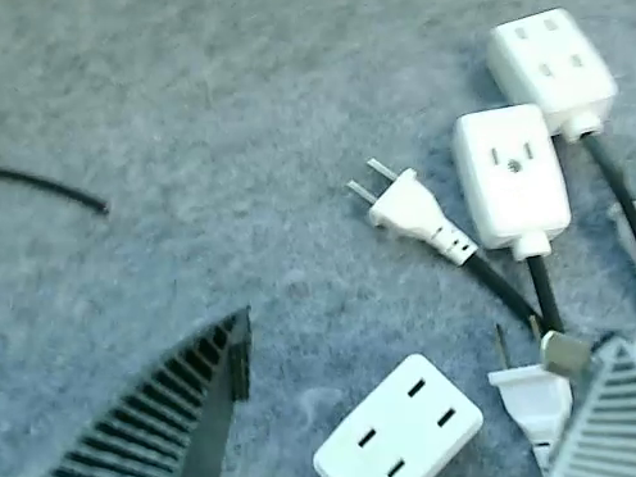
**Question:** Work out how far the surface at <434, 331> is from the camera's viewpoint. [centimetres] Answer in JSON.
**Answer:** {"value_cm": 19.5}

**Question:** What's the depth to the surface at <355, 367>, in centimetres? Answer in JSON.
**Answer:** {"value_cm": 19.3}

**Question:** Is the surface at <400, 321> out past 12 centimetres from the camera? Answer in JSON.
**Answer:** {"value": true}

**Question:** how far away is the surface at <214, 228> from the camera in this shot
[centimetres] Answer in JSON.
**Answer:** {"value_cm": 21.8}

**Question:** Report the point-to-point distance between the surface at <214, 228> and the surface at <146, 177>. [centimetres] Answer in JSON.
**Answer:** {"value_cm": 3.9}

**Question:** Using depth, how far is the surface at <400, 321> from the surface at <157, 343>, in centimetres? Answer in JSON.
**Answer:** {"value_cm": 8.6}

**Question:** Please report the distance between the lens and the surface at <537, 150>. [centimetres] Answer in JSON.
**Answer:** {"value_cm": 20.2}

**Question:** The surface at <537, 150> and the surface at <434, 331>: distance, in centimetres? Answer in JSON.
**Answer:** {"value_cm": 7.1}

